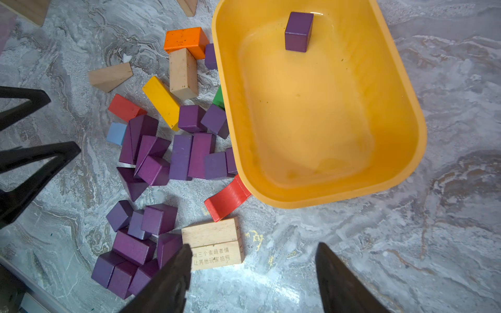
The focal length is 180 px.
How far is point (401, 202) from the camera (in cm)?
19.4
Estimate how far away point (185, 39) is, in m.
0.258
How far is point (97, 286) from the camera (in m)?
0.266
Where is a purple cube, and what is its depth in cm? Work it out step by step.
Position in the image: (298, 30)
Edges: (285, 29), (311, 33)
Apparent span = √((311 - 285)² + (33 - 29)²) = 26 px
Real span ≈ 3.1 cm
Depth = focal length × real span / apparent span = 180 × 3.1 / 26 = 21.5 cm
